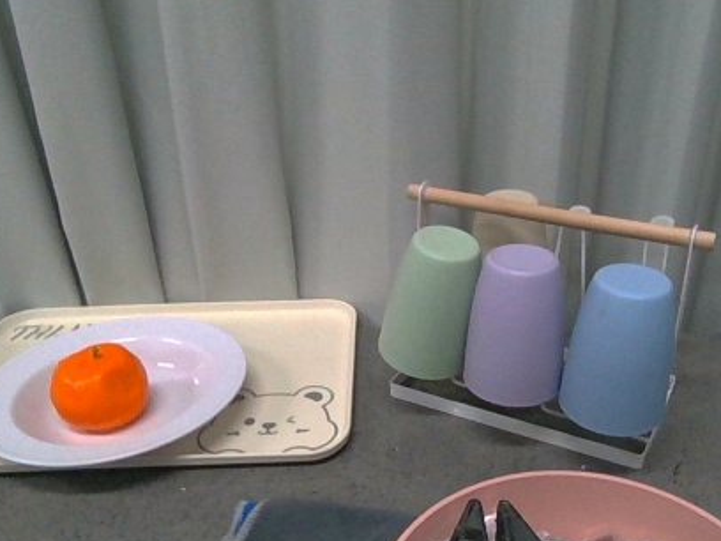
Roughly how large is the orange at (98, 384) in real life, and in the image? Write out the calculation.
True size ≈ 7.4 cm
Edge pixels: (98, 343), (98, 432)
Size in the image = 432 − 343 = 89 px
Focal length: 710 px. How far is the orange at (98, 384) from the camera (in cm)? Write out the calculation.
Depth = focal length × true size ÷ size in the image = 710 × 7.4 ÷ 89 = 59.0 cm
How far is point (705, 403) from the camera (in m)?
0.640
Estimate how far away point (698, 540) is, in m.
0.372
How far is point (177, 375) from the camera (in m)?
0.671
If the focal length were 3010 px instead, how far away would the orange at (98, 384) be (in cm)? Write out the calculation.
Depth = focal length × true size ÷ size in the image = 3010 × 7.4 ÷ 89 = 250.3 cm
